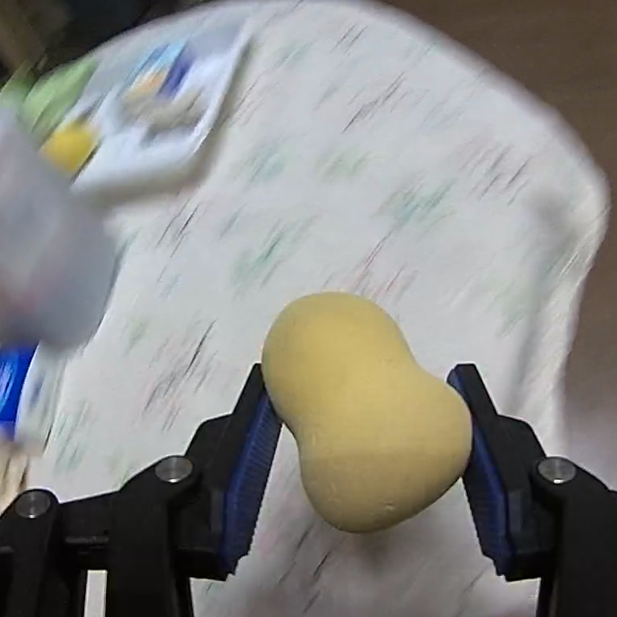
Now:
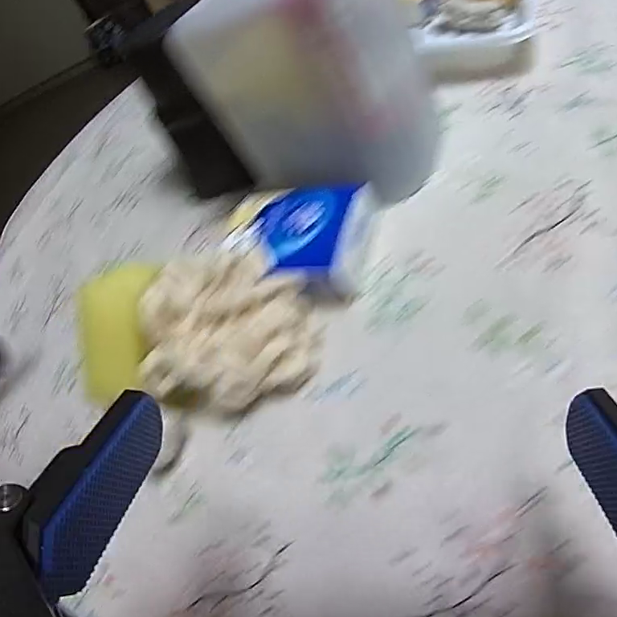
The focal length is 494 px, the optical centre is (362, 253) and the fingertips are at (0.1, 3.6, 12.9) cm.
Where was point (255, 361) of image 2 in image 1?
out of view
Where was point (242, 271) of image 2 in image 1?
out of view
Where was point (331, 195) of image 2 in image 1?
[16, 360]
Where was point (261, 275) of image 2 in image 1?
out of view
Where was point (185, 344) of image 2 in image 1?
out of view
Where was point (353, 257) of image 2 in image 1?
[35, 413]
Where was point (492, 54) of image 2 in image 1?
[165, 171]
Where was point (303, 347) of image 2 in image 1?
[8, 490]
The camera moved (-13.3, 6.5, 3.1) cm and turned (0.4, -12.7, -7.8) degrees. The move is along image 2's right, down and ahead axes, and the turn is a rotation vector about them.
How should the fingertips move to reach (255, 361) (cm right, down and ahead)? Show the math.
In image 1: out of view, so can't triangulate
Depth by eye: about 18.8 cm
Right of the camera: about -4.2 cm
Down from the camera: about 4.3 cm
From the fingertips = (right, down, depth) - fingertips = (-4.2, 4.3, 18.8) - (0.1, 3.6, 12.9) = (-4.3, 0.7, 5.9) cm
Between the fingers? no
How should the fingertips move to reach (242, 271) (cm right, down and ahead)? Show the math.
In image 1: out of view, so can't triangulate
Depth by eye: about 20.0 cm
Right of the camera: about -5.0 cm
Down from the camera: about 0.8 cm
From the fingertips = (right, down, depth) - fingertips = (-5.0, 0.8, 20.0) - (0.1, 3.6, 12.9) = (-5.1, -2.8, 7.1) cm
Between the fingers? no
